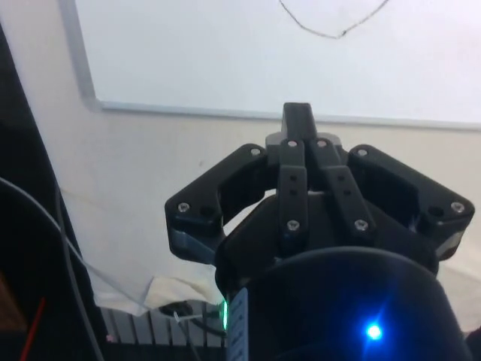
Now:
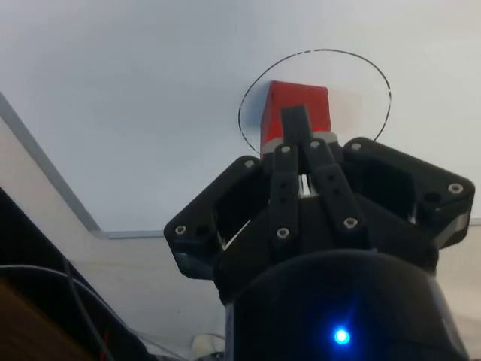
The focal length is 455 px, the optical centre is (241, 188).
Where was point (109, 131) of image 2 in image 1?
out of view
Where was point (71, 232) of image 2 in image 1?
[62, 100]
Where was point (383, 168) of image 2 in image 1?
moved
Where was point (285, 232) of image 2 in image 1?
moved
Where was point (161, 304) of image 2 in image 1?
[130, 224]
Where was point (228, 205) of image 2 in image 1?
moved
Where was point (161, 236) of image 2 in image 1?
[158, 113]
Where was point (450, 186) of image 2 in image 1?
moved
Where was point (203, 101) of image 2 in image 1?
out of view
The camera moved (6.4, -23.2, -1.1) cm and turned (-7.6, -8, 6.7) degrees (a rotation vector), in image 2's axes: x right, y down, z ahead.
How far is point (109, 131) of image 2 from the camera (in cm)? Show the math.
Same point in image 1: out of view, so can't triangulate
Depth ≈ 45.2 cm
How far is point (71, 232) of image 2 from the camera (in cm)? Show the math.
Same point in image 1: (62, 100)
Lens distortion: small
With the camera's turn undone = (62, 100) rotated by (7.6, 8, -6.7) degrees = (115, 59)
Parallax in y = 59 − 232 = -173 px
Pixels from centre = 59 − 188 = -129 px
Depth = (focal length × move down − pixels from centre × move ahead) ÷ parallax = (455 × (-23.2) − (-129) × (-1.1)) ÷ (-173) = (-10556 − 141.9) ÷ (-173) = -10697.9 ÷ (-173) = 61.8 cm
